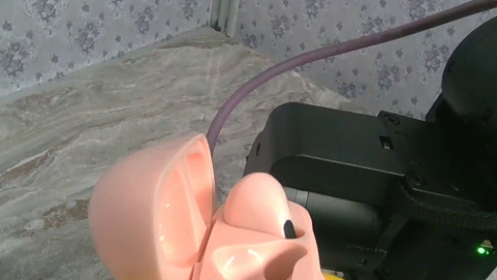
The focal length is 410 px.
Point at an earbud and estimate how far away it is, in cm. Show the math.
Position in the image: (256, 207)
Edge pixels: (228, 194), (289, 209)
Size in pixels = √((289 - 228)² + (209 - 194)²) = 63 px
True size ≈ 1.2 cm
Depth = focal length · true size / size in pixels = 410 · 1.2 / 63 = 7.8 cm
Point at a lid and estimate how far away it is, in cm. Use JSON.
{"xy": [151, 210], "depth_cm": 5.9}
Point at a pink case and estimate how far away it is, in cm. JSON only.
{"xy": [159, 236], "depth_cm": 6.0}
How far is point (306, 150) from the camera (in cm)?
15.2
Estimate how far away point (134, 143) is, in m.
0.504
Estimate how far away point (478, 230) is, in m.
0.155
